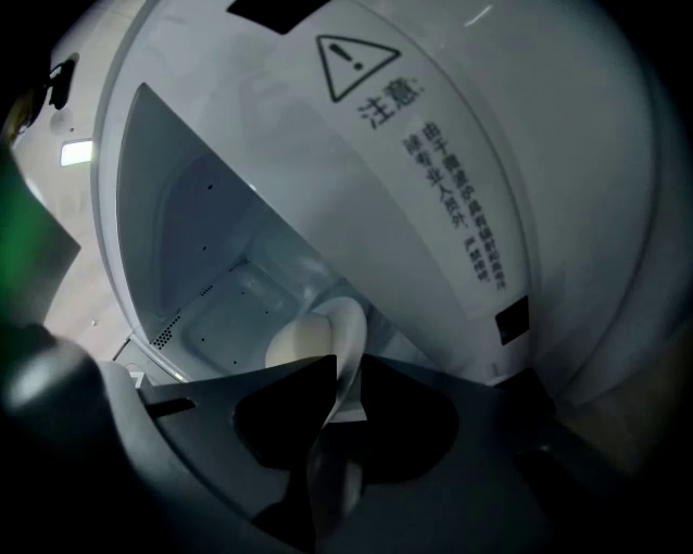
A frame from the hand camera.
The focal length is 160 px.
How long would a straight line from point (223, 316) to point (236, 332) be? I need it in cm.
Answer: My estimate is 3.7 centimetres.
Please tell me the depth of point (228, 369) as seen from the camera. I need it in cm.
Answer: Around 20.2 centimetres.
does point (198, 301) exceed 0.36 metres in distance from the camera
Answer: No.
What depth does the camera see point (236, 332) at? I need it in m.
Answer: 0.248 metres from the camera.
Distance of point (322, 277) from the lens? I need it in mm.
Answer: Somewhere near 350 millimetres.
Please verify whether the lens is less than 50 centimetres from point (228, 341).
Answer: Yes.
